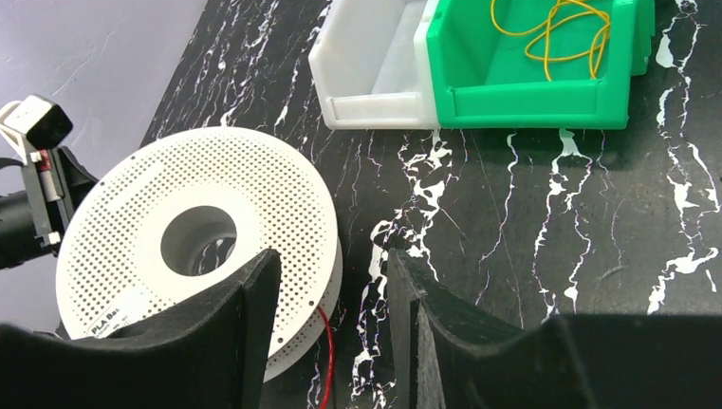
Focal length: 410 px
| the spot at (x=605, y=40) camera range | 11.3 inches |
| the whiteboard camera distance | Whiteboard not visible |
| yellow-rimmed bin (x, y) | No yellow-rimmed bin visible |
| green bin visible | True |
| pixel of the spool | (x=264, y=196) |
